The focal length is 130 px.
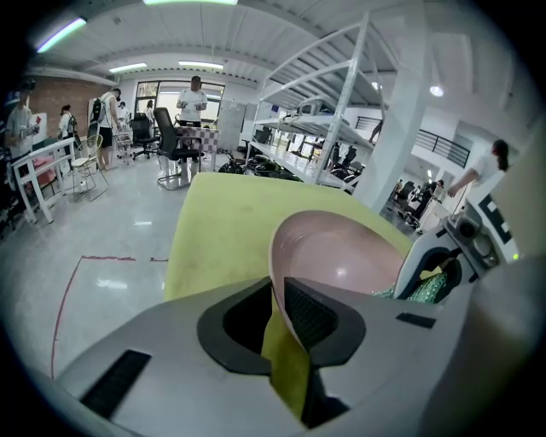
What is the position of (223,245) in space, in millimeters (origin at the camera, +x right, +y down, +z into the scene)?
(-70, 38, 159)

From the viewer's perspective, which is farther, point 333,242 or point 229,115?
point 229,115

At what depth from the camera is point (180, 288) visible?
96 millimetres

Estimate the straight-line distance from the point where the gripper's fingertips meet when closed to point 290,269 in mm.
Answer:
33

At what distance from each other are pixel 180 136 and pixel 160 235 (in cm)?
148.8

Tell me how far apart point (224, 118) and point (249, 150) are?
10.527 feet

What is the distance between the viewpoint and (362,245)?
17.1cm

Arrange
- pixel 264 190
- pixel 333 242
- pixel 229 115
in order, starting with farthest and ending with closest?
pixel 229 115, pixel 264 190, pixel 333 242

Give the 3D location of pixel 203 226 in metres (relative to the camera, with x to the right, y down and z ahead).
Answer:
(-0.106, 0.015, 0.173)

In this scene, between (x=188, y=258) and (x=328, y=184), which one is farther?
(x=328, y=184)

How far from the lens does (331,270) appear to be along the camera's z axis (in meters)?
0.154

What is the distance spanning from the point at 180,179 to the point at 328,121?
2.106 metres

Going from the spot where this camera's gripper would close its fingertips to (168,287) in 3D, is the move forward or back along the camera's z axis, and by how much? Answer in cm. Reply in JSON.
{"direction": "back", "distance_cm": 2.0}

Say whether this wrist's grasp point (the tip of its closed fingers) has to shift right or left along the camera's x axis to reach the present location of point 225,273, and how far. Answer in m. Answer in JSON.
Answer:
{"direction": "left", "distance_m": 0.064}

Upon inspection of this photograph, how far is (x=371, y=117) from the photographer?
4.907 metres

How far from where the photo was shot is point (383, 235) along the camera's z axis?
1.065ft

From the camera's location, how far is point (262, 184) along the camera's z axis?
0.360m

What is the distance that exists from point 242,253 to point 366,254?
0.580ft

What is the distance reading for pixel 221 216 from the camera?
0.204 metres

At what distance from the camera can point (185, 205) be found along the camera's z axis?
19.6 centimetres

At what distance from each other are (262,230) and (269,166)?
2080mm

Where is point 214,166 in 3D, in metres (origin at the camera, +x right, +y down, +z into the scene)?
(-1.117, -0.897, 2.115)

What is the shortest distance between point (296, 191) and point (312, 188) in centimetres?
11.4

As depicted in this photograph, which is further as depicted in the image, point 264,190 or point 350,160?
point 350,160

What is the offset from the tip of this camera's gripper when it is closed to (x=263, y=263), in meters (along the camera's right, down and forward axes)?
(-0.025, 0.007, 0.048)

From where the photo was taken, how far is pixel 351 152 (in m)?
4.334

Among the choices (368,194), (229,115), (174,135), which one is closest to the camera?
(368,194)
